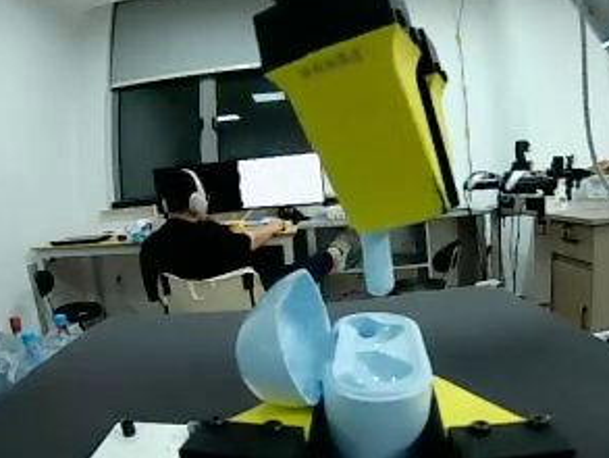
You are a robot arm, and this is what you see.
Q1. Depth-wise, the lid at [281, 332] or point [477, 261]: which comes first?
A1. the lid at [281, 332]

Q2. Check: the earbud case at [371, 390] nearer than 15 centimetres to camera?
A2. yes

Q3. Compute the depth of point [57, 334] in camera coordinates. (in cm) Round it. Spell it out.
A3. one hundred sixty-two centimetres

Q4. How far away does point [154, 161] sit from the point where this was shot? (in cm) Round it. Spell it out.
A4. three hundred sixteen centimetres

Q5. Looking at this photo, is point [150, 325] farther from the camera than point [526, 53]?
A5. no

Q6. How much farther from the camera is point [506, 128] than point [366, 9]? (in cm) Round it. Spell it out.
A6. two hundred seventy-five centimetres

Q7. How much is the distance from the lid at [281, 332] to point [477, 261]? (in cm) Round it. Spell it out.
A7. two hundred seventy-four centimetres

